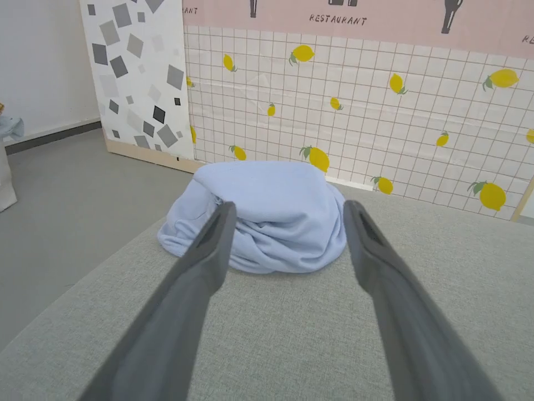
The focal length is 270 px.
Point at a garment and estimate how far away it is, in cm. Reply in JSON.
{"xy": [288, 238], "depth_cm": 29.2}
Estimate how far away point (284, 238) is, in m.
0.294
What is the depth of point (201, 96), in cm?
111.9
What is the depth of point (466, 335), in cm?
24.7
